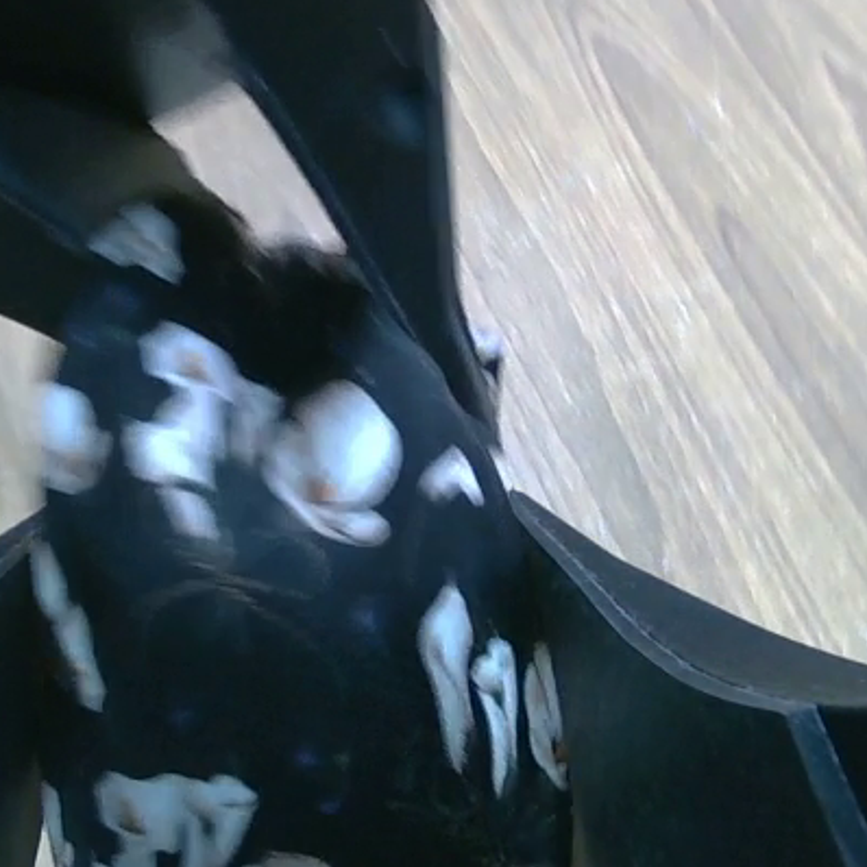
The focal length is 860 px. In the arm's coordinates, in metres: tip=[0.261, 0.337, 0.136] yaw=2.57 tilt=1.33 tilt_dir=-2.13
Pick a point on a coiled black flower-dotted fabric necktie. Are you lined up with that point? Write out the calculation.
Coiled black flower-dotted fabric necktie: at (303, 717)
Where the gripper would land if lowered vertically: (291, 514)
Error right in the image ≈ 0.005 m
Error up in the image ≈ -0.038 m
Image right, in the arm's axes = (cos(yaw), sin(yaw)) = (cos(2.57), sin(2.57)) = (-0.841, 0.541)
Image up, in the arm's axes = (-sin(yaw), cos(yaw)) = (-0.541, -0.841)
Move = error right × image right + error up × image up = 0.005 × (-0.841, 0.541) + (-0.038) × (-0.541, -0.841) = (0.016, 0.035) m
Goal = tip + move = (0.261, 0.337) + (0.016, 0.035) = (0.277, 0.372) m
Length of the move = √(0.016² + 0.035²) = 0.038 m
Lined up (within 0.02 m)? 0.038 ≥ 0.02, so no
